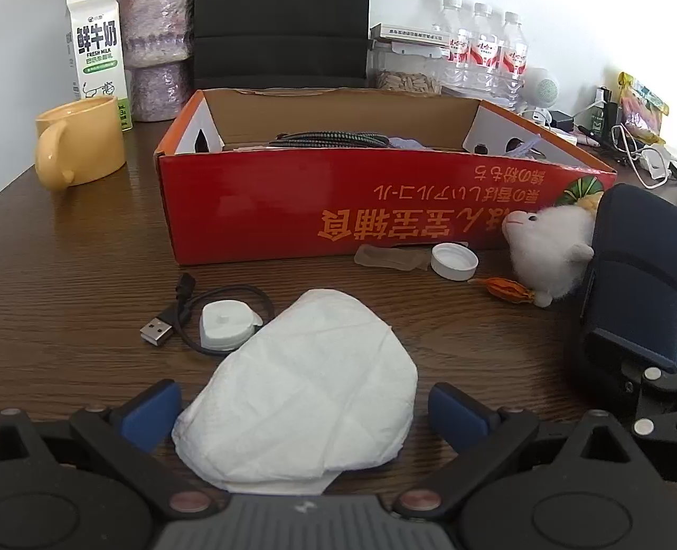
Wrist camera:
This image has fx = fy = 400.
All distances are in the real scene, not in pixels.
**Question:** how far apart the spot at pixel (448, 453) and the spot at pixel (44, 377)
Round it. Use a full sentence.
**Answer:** A string stretched from the spot at pixel (448, 453) to the spot at pixel (44, 377) would measure 19 cm.

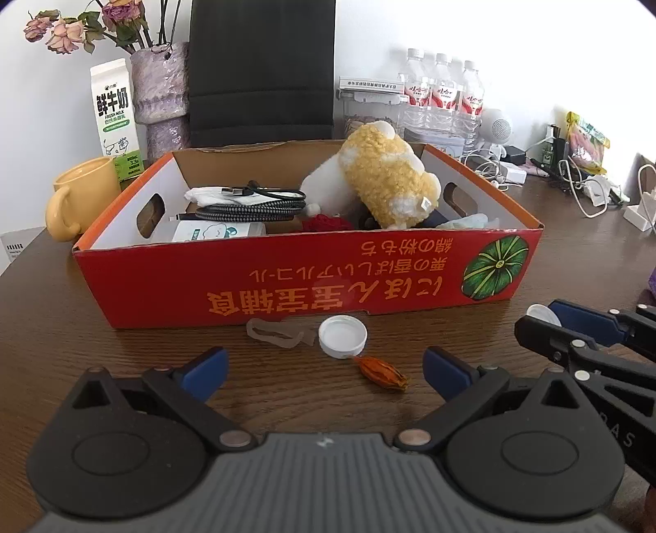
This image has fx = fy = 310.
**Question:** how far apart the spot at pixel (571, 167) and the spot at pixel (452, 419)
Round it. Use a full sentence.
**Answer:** A string stretched from the spot at pixel (571, 167) to the spot at pixel (452, 419) would measure 83 cm.

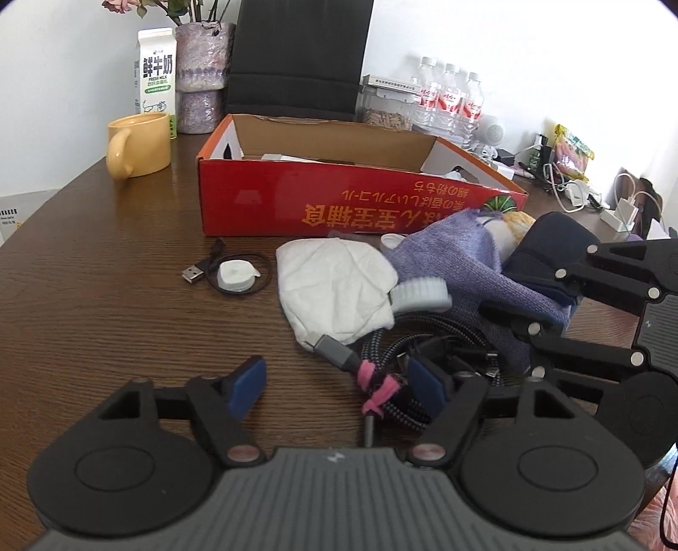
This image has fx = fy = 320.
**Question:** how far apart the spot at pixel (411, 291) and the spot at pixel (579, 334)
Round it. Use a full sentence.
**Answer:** A string stretched from the spot at pixel (411, 291) to the spot at pixel (579, 334) would measure 19 cm.

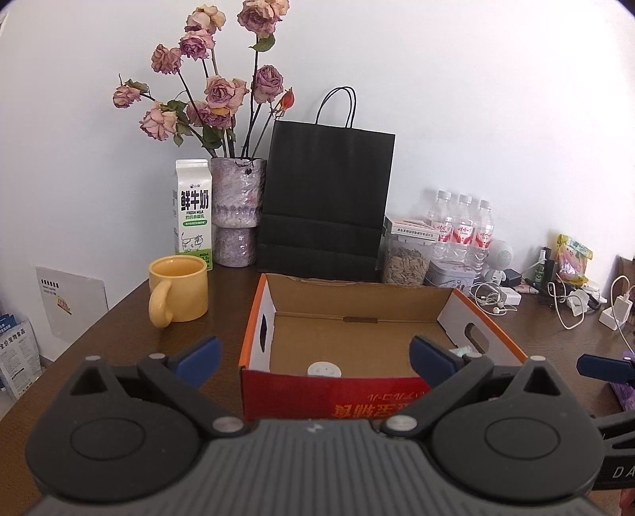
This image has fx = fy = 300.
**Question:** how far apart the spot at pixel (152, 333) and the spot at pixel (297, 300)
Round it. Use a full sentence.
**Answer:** A string stretched from the spot at pixel (152, 333) to the spot at pixel (297, 300) would measure 23 cm.

